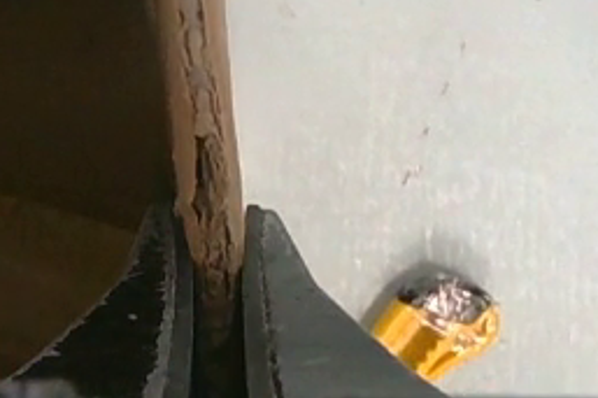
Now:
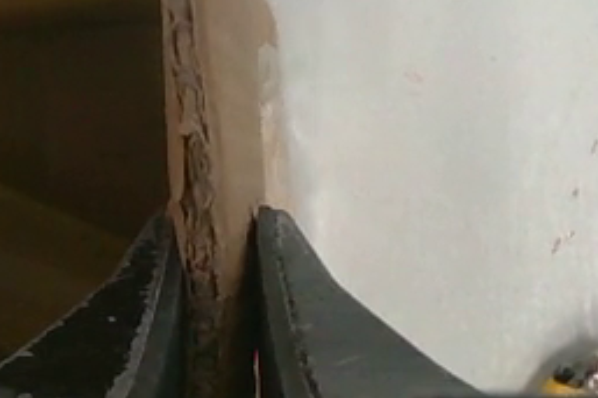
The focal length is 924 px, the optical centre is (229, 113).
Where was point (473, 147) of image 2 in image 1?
[338, 85]
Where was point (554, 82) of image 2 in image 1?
[414, 28]
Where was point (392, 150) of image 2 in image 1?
[262, 84]
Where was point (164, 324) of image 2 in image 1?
on the gripper
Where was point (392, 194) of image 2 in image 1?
[260, 126]
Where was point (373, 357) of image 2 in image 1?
on the gripper
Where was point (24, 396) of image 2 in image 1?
on the gripper
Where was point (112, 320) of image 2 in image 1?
on the gripper
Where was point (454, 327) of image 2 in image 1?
[311, 251]
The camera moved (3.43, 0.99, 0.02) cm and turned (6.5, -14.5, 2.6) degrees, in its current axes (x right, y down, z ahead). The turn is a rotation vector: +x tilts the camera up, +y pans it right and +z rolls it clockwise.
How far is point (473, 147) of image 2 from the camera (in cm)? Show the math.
Match in image 1: (338, 85)
Lens distortion: small
Corrected for the turn = (338, 85) rotated by (-6.5, 14.5, -2.6) degrees = (590, 181)
Disparity in x = 590 - 473 = 117 px
Pixels from centre = 590 - 229 = 361 px
Depth = (focal length * move right - pixels from centre * move ahead) / disparity = (924 * 3.43 - 361 * 0.02) / 117 = (3169.32 - 7.22) / 117 = 3162.1 / 117 = 27.0 cm
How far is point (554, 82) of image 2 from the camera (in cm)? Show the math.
Match in image 1: (414, 28)
Lens distortion: small
Corrected for the turn = (414, 28) rotated by (-6.5, 14.5, -2.6) degrees = (673, 116)
Disparity in x = 673 - 554 = 119 px
Pixels from centre = 673 - 229 = 444 px
Depth = (focal length * move right - pixels from centre * move ahead) / disparity = (924 * 3.43 - 444 * 0.02) / 119 = (3169.32 - 8.88) / 119 = 3160.44 / 119 = 26.6 cm
